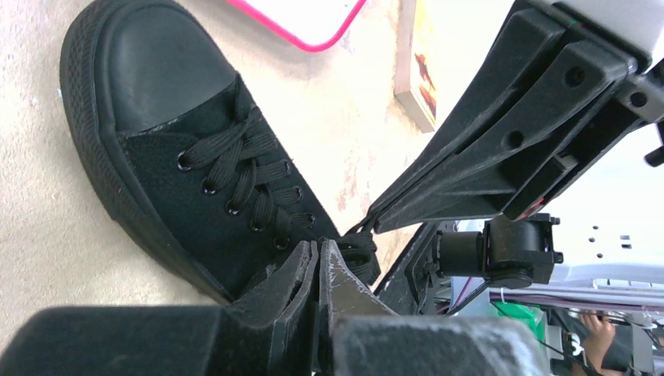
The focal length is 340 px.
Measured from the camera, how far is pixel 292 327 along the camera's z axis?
6.5 centimetres

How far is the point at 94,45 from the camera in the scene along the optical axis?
0.414 feet

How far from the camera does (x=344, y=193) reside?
320mm

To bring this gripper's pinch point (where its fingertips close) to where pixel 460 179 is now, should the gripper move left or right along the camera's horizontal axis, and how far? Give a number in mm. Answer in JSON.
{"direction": "right", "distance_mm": 73}

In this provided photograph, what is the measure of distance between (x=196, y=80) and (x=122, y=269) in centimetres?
9.5

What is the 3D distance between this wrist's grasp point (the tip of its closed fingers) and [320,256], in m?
0.029

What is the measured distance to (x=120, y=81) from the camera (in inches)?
5.11

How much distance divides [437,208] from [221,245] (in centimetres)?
11.7

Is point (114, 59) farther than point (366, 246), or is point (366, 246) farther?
point (366, 246)

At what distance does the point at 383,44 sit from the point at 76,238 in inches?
15.28

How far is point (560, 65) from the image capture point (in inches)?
5.29

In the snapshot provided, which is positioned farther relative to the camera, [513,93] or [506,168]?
[506,168]

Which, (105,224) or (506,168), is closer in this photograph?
(105,224)

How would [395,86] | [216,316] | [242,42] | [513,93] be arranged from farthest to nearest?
[395,86], [242,42], [513,93], [216,316]

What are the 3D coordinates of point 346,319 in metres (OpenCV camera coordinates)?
(0.001, 0.013, 0.033)

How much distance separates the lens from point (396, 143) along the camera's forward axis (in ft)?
1.407

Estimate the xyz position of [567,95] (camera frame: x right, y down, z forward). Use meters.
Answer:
(0.093, -0.038, 0.134)

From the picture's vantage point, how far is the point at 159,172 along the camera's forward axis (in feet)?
0.464

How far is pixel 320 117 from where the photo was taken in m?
0.300

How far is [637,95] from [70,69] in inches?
8.80

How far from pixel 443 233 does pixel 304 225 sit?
34.1cm

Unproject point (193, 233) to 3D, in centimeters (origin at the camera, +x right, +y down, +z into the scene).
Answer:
(-6.6, 1.9, 15.3)

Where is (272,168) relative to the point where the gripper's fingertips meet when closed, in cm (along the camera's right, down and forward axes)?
(-2.6, -3.7, 2.8)

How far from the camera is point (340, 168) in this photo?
1.046 ft

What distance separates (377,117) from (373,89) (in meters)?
0.032

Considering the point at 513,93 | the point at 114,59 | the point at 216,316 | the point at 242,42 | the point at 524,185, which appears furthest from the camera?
the point at 242,42

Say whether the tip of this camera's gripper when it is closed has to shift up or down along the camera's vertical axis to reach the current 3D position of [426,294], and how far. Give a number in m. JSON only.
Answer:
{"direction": "down", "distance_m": 0.109}
